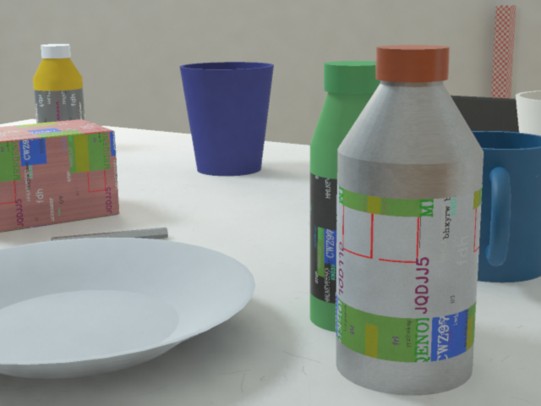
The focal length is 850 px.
Compute the depth of the bottle located at (57, 86) in camera coordinates. Answer in mm. Just the number.
Answer: 888
depth from camera for the cup located at (227, 114)
Answer in mm. Just the number.
Answer: 763
Quick one: point (195, 237) or point (468, 261), which is farther out from the camera?
Answer: point (195, 237)
Is it more than 200 millimeters from the camera to point (508, 167)?
Answer: yes
how far away is point (347, 214) from the camera in this shot
Answer in mm. Just the number.
Answer: 354
Say how far the bottle located at (57, 86) is from the cup located at (227, 114). Answer in mm. Just the number.
Answer: 227
